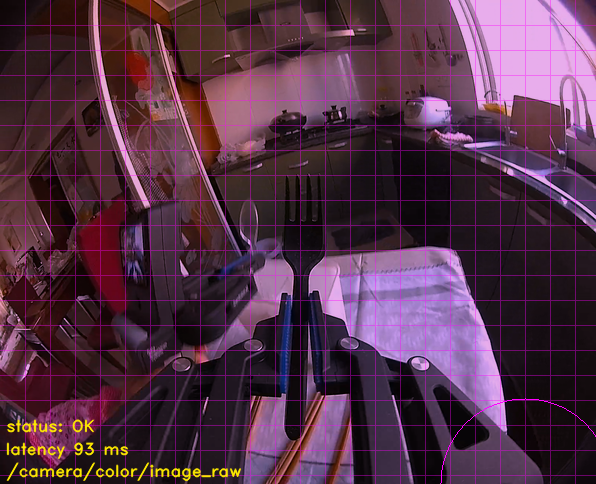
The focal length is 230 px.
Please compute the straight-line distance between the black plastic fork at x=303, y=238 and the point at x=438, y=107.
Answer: 60 inches
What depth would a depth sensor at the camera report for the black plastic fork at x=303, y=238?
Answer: 5 inches
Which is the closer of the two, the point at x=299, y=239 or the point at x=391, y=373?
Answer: the point at x=391, y=373
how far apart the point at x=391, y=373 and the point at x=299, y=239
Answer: 3 inches
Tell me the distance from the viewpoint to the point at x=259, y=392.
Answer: 3 inches
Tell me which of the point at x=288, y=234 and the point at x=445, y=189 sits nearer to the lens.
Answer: the point at x=288, y=234
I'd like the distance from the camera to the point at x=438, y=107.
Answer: 40 inches
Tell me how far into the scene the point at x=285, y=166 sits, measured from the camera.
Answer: 64 inches
